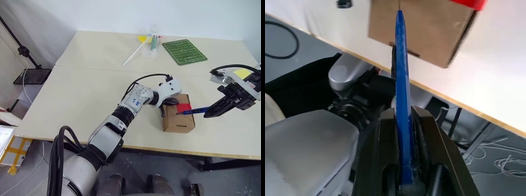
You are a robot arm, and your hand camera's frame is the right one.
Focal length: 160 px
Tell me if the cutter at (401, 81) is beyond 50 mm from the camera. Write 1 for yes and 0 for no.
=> 1
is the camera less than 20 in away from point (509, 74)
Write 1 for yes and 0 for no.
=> 1
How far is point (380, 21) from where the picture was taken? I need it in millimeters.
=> Around 161 mm.
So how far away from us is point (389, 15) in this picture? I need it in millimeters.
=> Around 153 mm.
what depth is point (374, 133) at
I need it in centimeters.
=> Around 6.8 cm.
